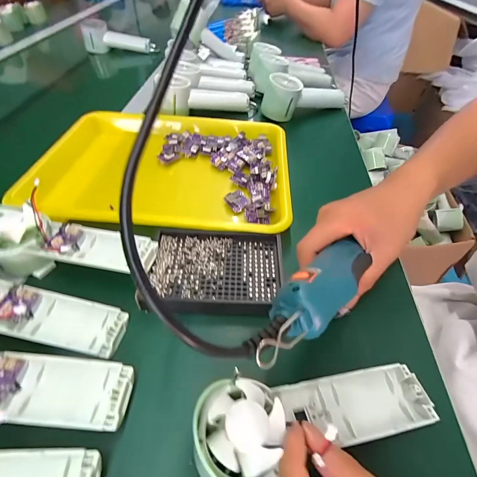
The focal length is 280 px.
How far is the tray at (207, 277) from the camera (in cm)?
29.3
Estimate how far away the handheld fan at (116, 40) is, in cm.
78.2
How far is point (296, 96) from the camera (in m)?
0.525
